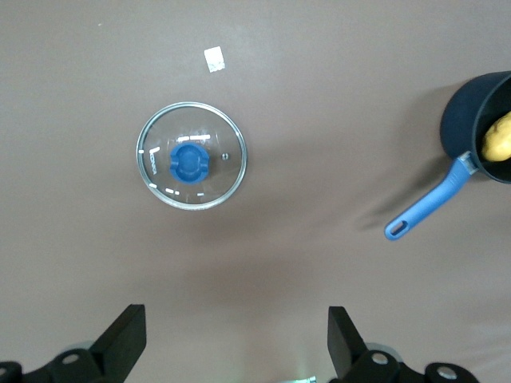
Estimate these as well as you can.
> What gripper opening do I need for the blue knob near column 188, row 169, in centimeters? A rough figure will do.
5 centimeters
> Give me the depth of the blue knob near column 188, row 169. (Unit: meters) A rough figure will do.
It's 0.45 meters away.
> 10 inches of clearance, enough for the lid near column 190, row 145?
yes
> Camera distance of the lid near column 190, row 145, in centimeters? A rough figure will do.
About 44 centimeters.
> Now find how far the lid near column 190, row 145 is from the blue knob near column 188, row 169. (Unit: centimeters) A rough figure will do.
Roughly 4 centimeters in a straight line.
